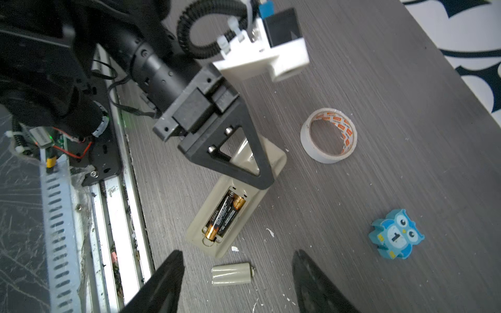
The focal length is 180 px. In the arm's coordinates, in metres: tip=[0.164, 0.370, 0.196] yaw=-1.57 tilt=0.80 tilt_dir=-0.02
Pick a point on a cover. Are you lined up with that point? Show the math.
Cover: at (231, 273)
Going straight down, the gripper lands at: (235, 241)
Error right in the picture ≈ -0.004 m
Error up in the picture ≈ -0.047 m
Picture right, in the arm's axes = (cos(yaw), sin(yaw)) = (cos(-1.57), sin(-1.57)) = (0.001, -1.000)
Picture up, in the arm's axes = (-sin(yaw), cos(yaw)) = (1.000, 0.001)
Move = error right × picture right + error up × picture up = -0.004 × (0.001, -1.000) + (-0.047) × (1.000, 0.001) = (-0.047, 0.004) m
Target = tip + move = (0.164, 0.370) + (-0.047, 0.004) = (0.117, 0.374) m
Distance to move = √((-0.047)² + 0.004²) = 0.047 m
Lined up (within 0.02 m)? 0.047 ≥ 0.02, so no
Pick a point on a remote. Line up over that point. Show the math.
Remote: at (250, 210)
Going straight down, the gripper lands at: (235, 241)
Error right in the picture ≈ 0.015 m
Error up in the picture ≈ 0.029 m
Picture right, in the arm's axes = (cos(yaw), sin(yaw)) = (cos(-1.57), sin(-1.57)) = (0.001, -1.000)
Picture up, in the arm's axes = (-sin(yaw), cos(yaw)) = (1.000, 0.001)
Move = error right × picture right + error up × picture up = 0.015 × (0.001, -1.000) + 0.029 × (1.000, 0.001) = (0.029, -0.015) m
Target = tip + move = (0.164, 0.370) + (0.029, -0.015) = (0.193, 0.355) m
Distance to move = √(0.029² + (-0.015)²) = 0.033 m
Lined up before the move (within 0.02 m)? 0.033 ≥ 0.02, so no
